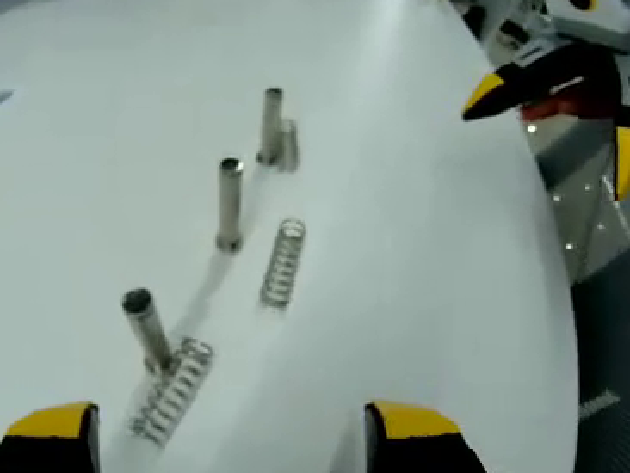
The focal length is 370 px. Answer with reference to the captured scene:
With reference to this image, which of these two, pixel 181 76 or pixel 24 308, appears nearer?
pixel 24 308

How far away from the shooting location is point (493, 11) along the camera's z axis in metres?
0.994

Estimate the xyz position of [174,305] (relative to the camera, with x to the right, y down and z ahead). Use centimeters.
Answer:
(-7.0, 3.6, 17.4)

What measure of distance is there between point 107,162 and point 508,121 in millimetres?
469

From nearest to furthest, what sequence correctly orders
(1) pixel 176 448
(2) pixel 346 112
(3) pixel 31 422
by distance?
(3) pixel 31 422 → (1) pixel 176 448 → (2) pixel 346 112

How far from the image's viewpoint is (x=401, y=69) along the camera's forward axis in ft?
1.486

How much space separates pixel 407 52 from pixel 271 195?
1.385 feet

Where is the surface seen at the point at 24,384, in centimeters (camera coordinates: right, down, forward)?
(-13.4, 7.4, 12.3)

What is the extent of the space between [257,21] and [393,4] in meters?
0.529

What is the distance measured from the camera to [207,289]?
0.605ft

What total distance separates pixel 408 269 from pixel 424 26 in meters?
0.707

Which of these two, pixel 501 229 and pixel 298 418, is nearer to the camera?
pixel 298 418

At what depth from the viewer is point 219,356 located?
0.162 meters

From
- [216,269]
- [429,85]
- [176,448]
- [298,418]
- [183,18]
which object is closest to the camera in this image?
[176,448]

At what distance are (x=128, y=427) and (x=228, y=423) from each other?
1.76 inches

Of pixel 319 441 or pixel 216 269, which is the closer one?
pixel 319 441

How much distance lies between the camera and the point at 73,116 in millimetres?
268

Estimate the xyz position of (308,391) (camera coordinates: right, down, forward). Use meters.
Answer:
(0.000, 0.072, 0.160)

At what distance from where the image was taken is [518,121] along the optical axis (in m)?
0.436

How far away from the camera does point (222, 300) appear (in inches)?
7.18

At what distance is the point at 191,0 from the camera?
22.87 inches

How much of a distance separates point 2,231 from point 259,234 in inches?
6.79

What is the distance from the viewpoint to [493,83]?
0.237 m
